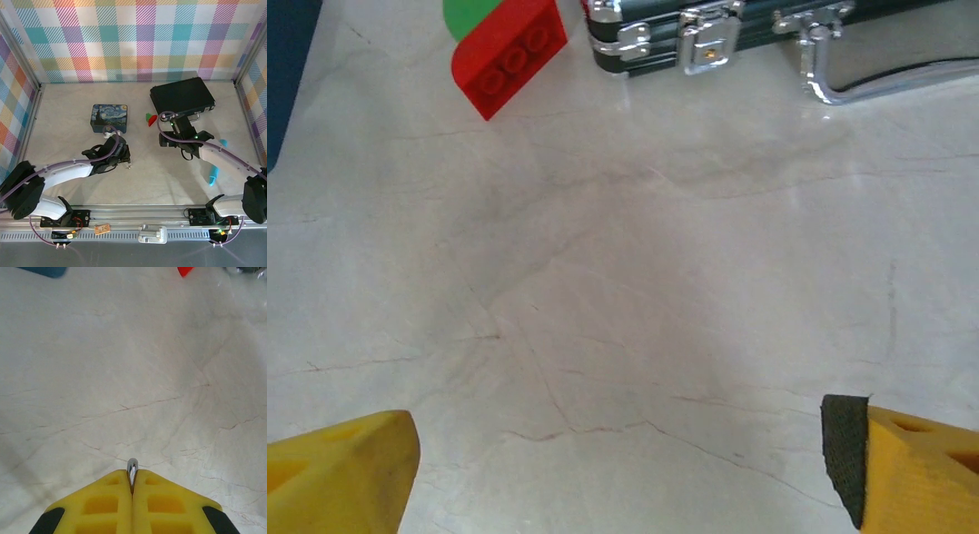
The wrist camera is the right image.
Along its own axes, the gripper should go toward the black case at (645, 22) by one centimetre to the right and eight centimetres up.
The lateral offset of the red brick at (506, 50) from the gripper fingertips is six centimetres to the left.
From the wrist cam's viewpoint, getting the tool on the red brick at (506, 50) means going up.
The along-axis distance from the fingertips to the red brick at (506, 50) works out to seventeen centimetres.
